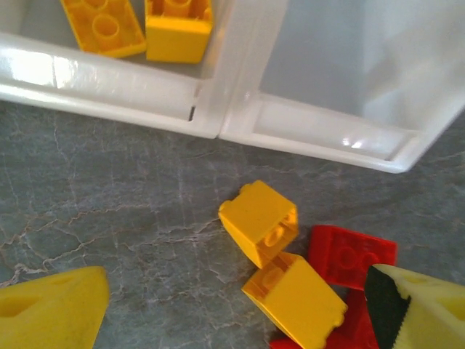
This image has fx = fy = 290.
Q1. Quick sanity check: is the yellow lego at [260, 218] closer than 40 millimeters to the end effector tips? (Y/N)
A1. N

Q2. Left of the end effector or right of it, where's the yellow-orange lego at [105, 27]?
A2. Left, no doubt.

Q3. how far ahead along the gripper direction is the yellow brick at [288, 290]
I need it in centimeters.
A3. Still 3.4 centimeters.

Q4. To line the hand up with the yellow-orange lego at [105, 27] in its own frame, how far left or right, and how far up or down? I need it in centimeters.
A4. You'd move 6.6 centimeters left and 7.7 centimeters up.

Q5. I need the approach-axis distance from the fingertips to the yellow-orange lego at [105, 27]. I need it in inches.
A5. Approximately 3.7 inches.

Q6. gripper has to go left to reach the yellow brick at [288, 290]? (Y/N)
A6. N

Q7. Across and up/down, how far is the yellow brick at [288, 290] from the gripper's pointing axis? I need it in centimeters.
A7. Go 2.8 centimeters right and 4.2 centimeters down.

